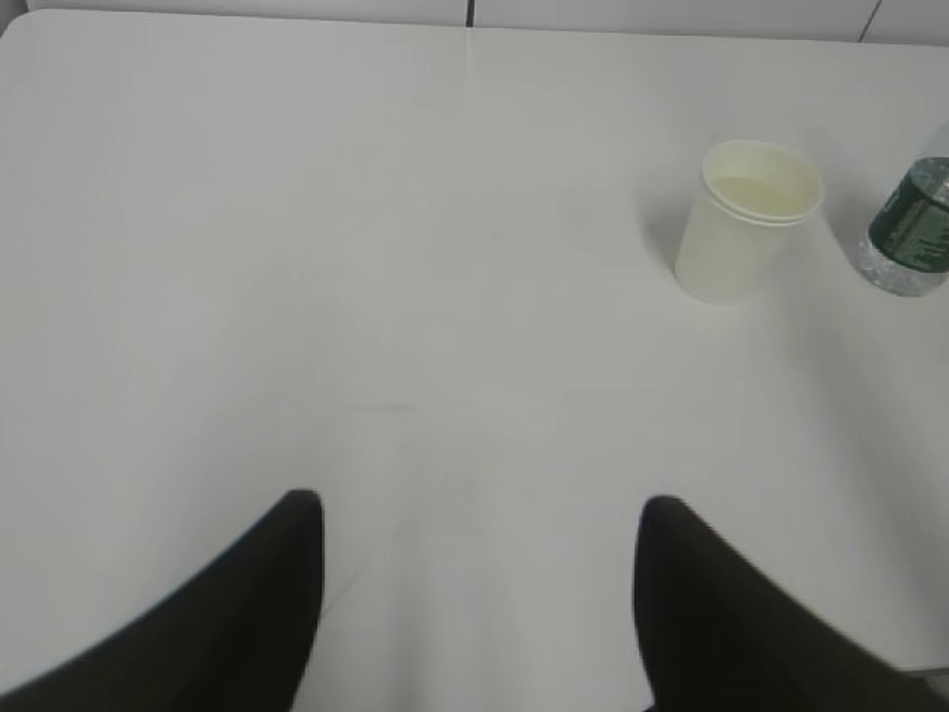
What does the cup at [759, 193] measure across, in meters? About 0.06 meters.
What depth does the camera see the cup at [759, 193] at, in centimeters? About 46 centimeters.
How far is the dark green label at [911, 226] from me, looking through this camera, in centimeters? About 46 centimeters.
